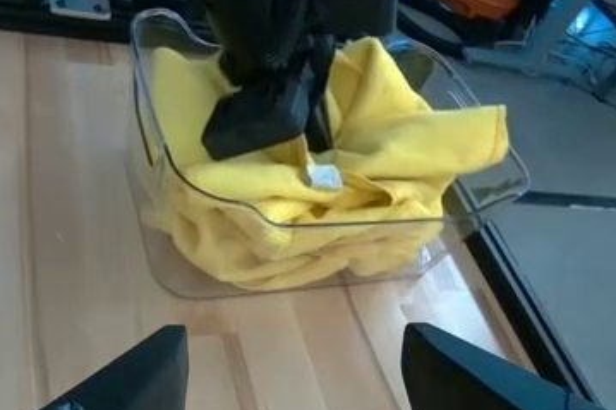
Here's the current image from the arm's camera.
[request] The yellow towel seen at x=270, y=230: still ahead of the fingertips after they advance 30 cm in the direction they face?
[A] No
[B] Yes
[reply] [A]
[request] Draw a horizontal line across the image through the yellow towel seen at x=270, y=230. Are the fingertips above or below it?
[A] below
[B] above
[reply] [A]
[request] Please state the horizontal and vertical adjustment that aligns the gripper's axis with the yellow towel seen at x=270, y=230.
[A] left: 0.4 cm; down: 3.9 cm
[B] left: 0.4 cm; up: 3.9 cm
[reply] [A]
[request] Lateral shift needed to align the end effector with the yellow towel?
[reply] left: 0.4 cm
